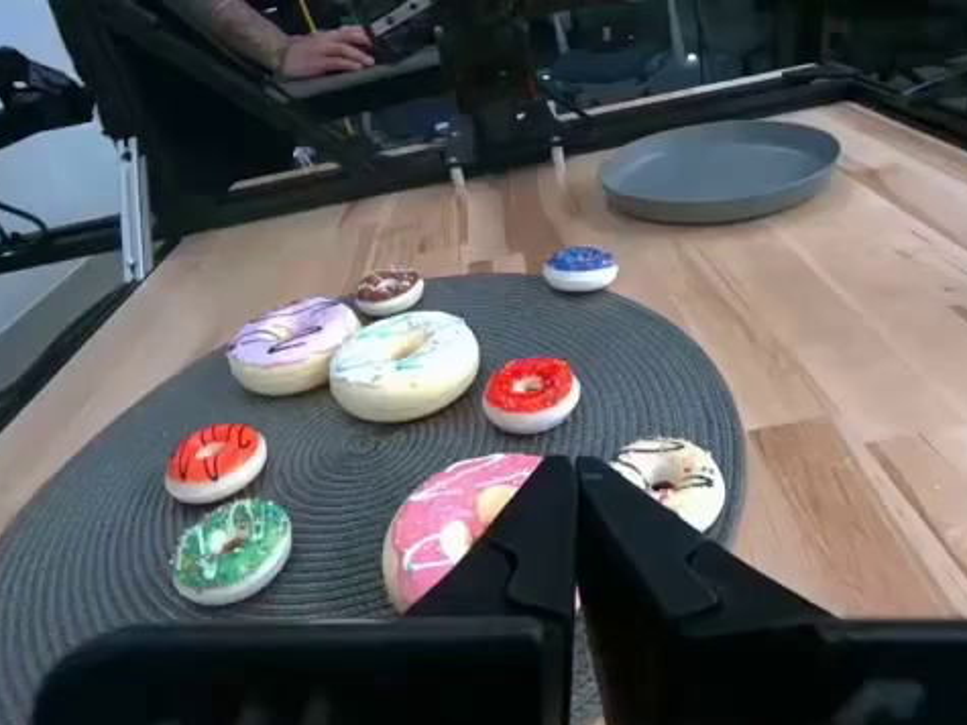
Does a 3 centimetres opening suffice to grasp the lilac donut near (286, 345) across its width? True or false? Answer: False
How far does the lilac donut near (286, 345) lie from the point of view of this shot (centimetres)? Answer in a sentence. Answer: From where the picture was taken, the lilac donut near (286, 345) is about 39.4 centimetres away.
Work out whether the white donut near (404, 369) or the pink-frosted donut near (444, 518) is the more distant one. Answer in a sentence. Answer: Comparing the white donut near (404, 369) with the pink-frosted donut near (444, 518), the object at greater depth is the white donut.
Would the white donut near (404, 369) make it through a 20 centimetres-wide passage? True or false? Answer: True
